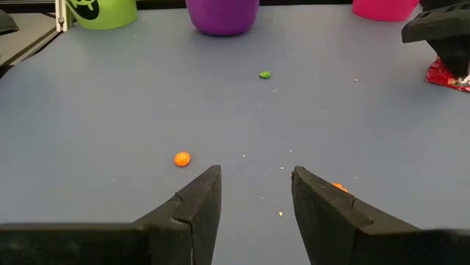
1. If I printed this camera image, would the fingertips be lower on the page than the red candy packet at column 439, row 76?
Yes
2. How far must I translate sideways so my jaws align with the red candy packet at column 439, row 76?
Right: 0.244 m
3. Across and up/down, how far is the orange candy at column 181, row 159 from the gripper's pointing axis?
Left: 0.059 m, then down: 0.040 m
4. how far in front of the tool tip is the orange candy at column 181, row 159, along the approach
0.094 m
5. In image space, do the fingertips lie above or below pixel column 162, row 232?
Above
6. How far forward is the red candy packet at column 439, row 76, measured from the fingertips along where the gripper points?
0.206 m
